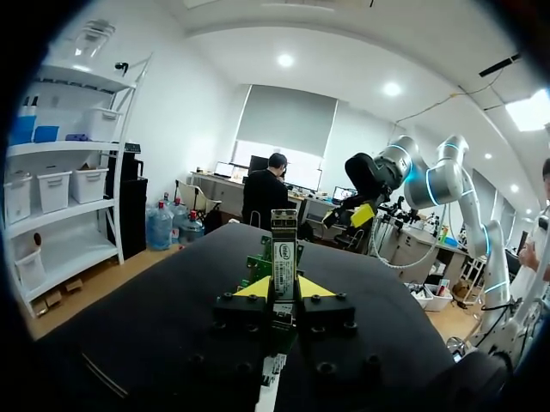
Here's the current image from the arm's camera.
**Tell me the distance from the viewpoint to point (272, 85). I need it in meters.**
Close to 2.702m.

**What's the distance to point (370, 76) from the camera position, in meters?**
That's 1.693m.

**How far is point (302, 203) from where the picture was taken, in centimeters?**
260.5cm or so.

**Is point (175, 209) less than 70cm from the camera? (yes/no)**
no

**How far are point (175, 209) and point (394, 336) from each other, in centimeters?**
approx 206.0cm

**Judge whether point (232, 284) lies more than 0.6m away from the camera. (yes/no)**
no

